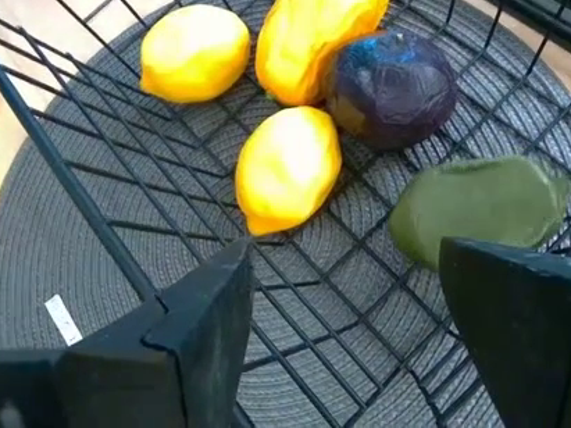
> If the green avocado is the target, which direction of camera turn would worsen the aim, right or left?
left
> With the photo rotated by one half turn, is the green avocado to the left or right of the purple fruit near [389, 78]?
left
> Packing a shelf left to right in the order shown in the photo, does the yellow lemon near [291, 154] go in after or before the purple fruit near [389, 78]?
before
